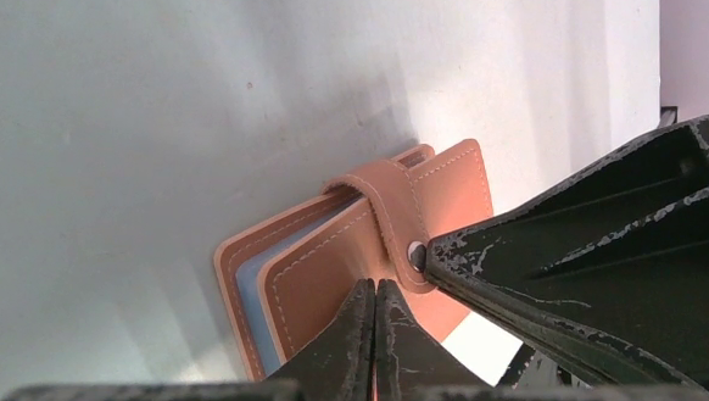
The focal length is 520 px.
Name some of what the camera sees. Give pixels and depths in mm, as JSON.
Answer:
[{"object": "card holder", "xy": [324, 268], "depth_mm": 137}]

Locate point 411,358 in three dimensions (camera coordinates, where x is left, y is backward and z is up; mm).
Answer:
(-10, -86, -26)

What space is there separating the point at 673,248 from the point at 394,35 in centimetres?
12.1

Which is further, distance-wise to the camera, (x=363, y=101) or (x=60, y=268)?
(x=363, y=101)

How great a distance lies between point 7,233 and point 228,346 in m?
0.063

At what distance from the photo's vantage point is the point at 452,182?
178 millimetres

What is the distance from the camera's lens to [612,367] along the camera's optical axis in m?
0.105

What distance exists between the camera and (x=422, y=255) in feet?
0.522

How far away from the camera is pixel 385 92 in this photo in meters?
0.193

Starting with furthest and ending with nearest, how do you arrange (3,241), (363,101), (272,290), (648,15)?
1. (648,15)
2. (363,101)
3. (272,290)
4. (3,241)

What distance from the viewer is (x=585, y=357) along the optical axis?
0.371ft

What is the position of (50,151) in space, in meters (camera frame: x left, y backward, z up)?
(0.062, -0.111, 0.010)

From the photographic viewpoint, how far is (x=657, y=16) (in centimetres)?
50.6

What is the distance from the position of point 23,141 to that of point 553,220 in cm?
12.7

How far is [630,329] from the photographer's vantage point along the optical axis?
110 mm

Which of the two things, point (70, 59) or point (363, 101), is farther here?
point (363, 101)

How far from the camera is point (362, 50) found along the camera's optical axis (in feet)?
0.598

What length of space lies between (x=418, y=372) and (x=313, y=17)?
120 millimetres
